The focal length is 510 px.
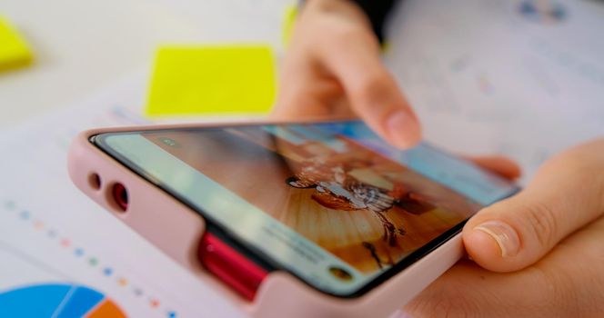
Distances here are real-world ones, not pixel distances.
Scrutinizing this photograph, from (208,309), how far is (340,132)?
0.16 metres

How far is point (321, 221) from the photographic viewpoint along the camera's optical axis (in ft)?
0.67

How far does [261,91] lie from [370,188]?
0.23 meters

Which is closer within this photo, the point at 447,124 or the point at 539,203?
the point at 539,203

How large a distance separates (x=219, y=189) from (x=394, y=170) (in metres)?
0.15

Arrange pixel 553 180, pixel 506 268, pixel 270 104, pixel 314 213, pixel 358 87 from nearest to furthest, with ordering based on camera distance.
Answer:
pixel 314 213 < pixel 506 268 < pixel 553 180 < pixel 358 87 < pixel 270 104

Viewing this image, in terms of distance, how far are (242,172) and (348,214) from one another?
50 millimetres

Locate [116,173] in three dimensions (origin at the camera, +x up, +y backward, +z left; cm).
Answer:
(-1, -20, 7)

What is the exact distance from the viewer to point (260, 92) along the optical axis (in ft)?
1.56

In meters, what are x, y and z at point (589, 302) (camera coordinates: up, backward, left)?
(-0.08, -0.28, -0.16)

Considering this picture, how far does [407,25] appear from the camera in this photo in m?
0.60

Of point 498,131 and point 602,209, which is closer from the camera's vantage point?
point 602,209

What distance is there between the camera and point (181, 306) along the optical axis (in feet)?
0.93

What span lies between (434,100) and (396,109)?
0.14 meters

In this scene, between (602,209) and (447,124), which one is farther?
(447,124)

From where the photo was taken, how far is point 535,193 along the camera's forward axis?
0.30 m

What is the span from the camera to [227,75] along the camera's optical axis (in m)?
0.49

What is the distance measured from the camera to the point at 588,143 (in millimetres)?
380

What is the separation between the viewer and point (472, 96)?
51 cm

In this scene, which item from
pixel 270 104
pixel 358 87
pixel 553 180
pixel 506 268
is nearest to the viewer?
pixel 506 268

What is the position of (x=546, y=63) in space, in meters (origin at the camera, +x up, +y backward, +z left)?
(0.10, -0.56, -0.27)

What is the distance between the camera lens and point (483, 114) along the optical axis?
0.49 m

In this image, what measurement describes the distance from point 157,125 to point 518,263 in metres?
0.19
